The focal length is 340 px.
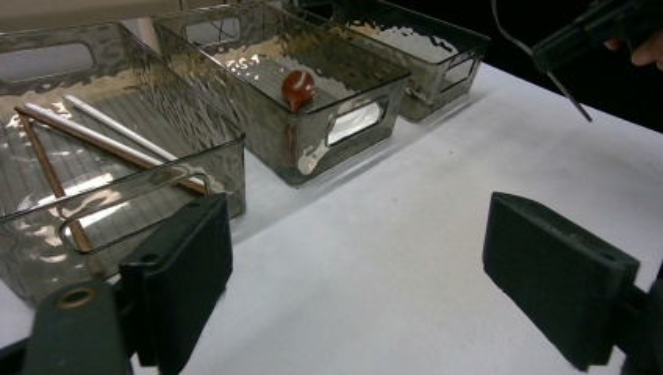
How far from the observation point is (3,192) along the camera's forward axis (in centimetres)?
26.5

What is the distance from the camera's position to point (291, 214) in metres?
0.29

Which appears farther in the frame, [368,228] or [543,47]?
[543,47]

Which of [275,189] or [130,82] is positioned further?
[130,82]

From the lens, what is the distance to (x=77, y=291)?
6.2 centimetres

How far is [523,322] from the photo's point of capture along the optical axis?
23.8 centimetres

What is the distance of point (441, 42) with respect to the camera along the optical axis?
1.629 feet

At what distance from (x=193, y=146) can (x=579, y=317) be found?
12.70 inches

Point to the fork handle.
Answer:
(569,94)

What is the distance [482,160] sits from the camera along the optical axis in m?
0.38

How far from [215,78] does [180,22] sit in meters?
0.14

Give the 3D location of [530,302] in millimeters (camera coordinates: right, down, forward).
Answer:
(46, 26, 78)

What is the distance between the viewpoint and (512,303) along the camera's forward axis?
0.25 metres

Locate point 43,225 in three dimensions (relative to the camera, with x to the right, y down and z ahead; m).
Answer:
(-0.149, 0.019, 0.174)

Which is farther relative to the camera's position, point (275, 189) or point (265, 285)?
point (275, 189)

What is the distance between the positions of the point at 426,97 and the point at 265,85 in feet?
0.67

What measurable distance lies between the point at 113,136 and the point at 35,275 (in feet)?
0.60

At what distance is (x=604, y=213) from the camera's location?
1.101 ft
